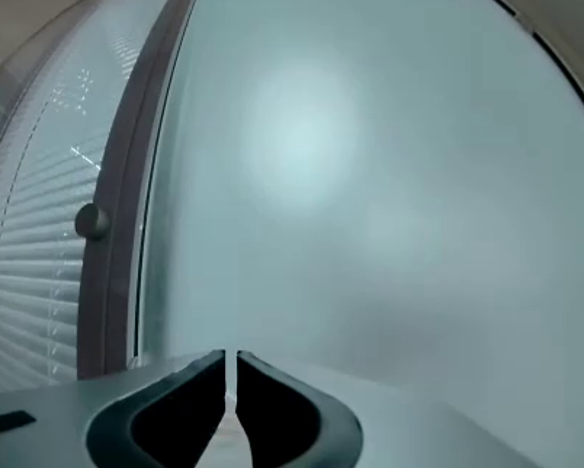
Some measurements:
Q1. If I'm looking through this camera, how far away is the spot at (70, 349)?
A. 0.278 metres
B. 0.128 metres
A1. B

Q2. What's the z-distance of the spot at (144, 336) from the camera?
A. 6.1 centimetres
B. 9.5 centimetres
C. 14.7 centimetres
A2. C

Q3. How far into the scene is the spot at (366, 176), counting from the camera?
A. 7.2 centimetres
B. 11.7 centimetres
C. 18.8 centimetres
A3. C

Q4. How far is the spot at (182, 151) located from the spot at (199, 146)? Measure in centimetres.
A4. 1.8 centimetres

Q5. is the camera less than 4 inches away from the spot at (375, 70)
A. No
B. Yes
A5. A

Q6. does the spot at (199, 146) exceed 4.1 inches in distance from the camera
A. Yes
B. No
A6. A

